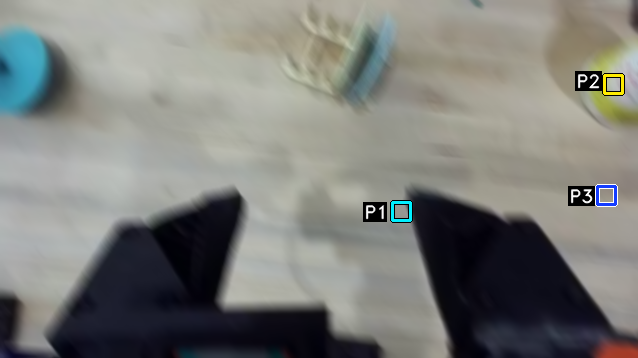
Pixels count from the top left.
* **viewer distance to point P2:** 0.463 metres
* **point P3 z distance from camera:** 0.521 metres
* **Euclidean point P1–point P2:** 0.312 metres
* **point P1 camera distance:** 0.513 metres
